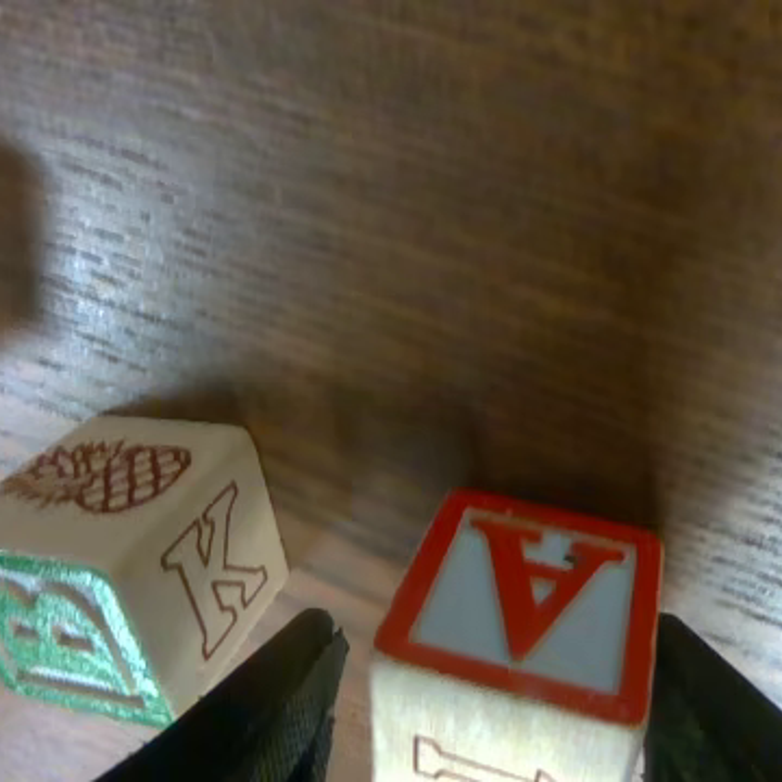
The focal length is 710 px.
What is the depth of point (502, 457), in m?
0.094
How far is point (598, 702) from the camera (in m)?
0.070
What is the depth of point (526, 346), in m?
0.085
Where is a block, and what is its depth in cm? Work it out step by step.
Pixel: (513, 665)
Opposite edges: (379, 632), (651, 653)
Apparent span = √((651 − 379)² + (653 − 632)²) = 273 px
Real span ≈ 2.9 cm
Depth = focal length × real span ÷ apparent span = 710 × 2.9 ÷ 273 = 7.5 cm
